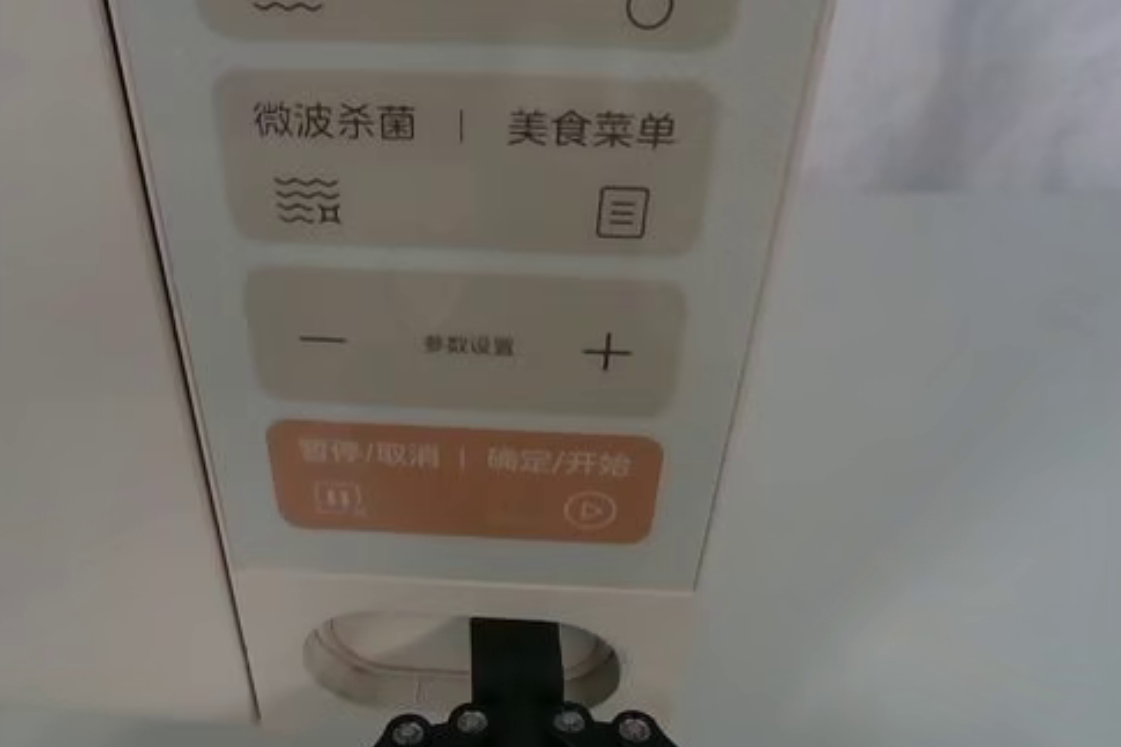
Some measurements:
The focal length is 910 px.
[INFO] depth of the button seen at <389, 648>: 169 mm.
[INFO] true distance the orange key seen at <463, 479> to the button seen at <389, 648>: 50 mm.
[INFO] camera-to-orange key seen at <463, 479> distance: 138 mm.
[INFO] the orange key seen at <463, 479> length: 58 mm.
